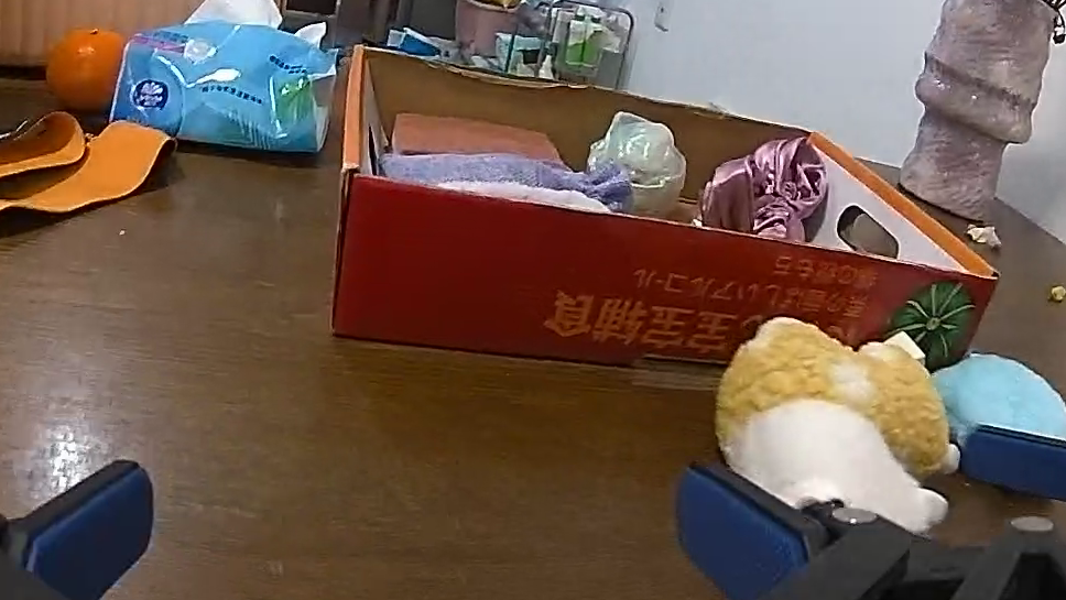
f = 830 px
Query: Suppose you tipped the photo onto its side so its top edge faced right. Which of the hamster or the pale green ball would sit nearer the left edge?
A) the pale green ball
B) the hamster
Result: B)
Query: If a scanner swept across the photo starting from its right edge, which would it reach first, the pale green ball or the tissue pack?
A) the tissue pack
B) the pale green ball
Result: B)
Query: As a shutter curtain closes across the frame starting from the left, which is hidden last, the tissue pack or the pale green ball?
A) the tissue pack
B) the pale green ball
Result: B)
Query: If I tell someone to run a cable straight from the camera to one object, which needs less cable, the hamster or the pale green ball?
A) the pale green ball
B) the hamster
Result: B)
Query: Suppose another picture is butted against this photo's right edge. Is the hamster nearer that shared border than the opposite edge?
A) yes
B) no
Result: A)
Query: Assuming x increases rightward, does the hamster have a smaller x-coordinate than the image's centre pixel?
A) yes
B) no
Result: B)
